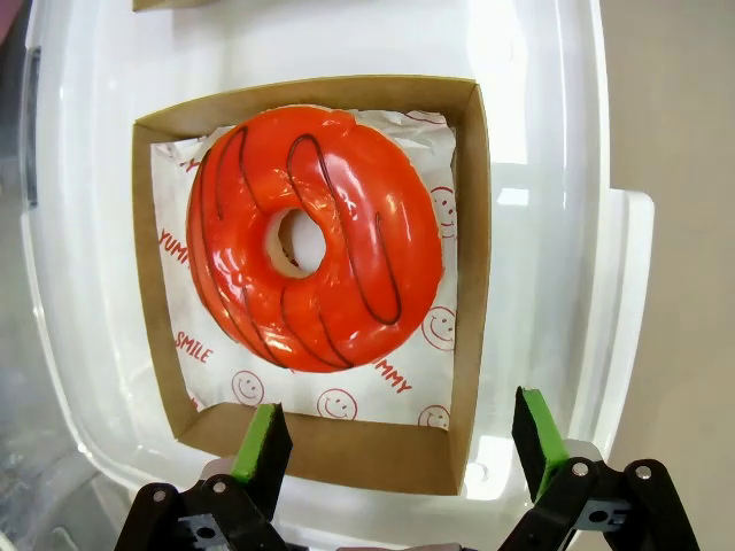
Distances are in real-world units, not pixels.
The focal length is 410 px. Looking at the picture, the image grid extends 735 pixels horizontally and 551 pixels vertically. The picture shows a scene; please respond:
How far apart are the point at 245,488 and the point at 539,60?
6.52 inches

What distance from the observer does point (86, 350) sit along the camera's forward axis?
8.71 inches

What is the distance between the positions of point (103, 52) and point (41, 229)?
11.2 centimetres

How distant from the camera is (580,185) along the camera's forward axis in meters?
0.13

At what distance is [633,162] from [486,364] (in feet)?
0.33

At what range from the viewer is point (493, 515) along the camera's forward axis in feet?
0.59

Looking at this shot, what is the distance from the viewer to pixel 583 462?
93 mm

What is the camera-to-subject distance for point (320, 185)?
11.9cm

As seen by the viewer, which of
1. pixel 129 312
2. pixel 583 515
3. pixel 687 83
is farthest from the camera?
pixel 129 312

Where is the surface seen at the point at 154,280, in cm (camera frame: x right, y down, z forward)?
(-9.5, -0.7, 16.1)

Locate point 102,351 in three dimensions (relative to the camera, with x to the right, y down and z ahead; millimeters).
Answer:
(-170, 34, 218)

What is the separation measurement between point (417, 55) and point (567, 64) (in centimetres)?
5.6

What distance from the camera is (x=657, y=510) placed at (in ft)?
0.23

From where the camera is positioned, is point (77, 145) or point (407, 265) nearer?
point (407, 265)

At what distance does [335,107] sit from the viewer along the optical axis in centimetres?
12.9

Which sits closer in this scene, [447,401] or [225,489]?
[225,489]

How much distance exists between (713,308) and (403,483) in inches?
5.92

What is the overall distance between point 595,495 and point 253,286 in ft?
0.39

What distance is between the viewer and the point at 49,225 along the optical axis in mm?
195

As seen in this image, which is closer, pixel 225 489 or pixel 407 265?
pixel 225 489

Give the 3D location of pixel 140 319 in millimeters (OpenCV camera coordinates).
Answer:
(-128, 12, 201)

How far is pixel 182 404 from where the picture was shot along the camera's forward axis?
17.8 cm

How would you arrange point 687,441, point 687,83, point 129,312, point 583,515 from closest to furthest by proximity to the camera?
point 583,515 → point 687,83 → point 687,441 → point 129,312
